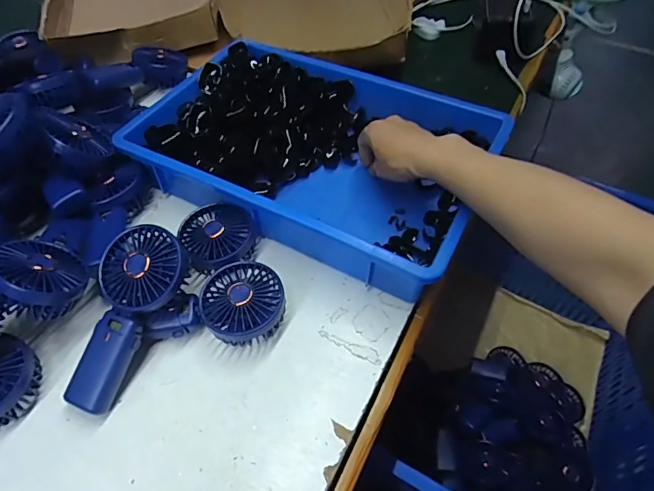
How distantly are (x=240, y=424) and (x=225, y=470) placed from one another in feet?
0.14

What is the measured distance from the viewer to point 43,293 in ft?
1.34

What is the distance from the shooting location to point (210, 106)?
61.0cm

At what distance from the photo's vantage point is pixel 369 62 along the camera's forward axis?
741mm

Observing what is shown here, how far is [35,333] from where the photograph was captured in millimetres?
475

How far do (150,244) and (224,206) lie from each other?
0.388 ft

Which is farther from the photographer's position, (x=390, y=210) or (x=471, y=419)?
(x=471, y=419)

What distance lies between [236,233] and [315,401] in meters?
0.21

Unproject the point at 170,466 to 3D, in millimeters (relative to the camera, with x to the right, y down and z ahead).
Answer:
(-141, 199, 398)

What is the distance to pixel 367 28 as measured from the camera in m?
0.87

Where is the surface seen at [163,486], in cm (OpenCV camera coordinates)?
(-14.4, 21.1, 38.9)

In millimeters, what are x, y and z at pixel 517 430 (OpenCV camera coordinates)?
(373, 364, 914)

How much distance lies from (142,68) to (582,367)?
1.13 meters

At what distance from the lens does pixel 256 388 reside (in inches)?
17.49

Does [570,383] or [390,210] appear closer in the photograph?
[390,210]

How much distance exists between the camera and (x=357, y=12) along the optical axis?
910mm

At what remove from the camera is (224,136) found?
60.9 cm

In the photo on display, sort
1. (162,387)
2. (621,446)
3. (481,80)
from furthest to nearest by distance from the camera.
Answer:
(621,446), (481,80), (162,387)

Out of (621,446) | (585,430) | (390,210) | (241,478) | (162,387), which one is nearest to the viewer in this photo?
(241,478)

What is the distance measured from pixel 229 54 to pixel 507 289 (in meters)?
0.93

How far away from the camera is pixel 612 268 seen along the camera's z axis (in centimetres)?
34.6

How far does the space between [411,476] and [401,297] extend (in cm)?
24.1

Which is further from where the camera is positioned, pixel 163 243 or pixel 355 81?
pixel 355 81
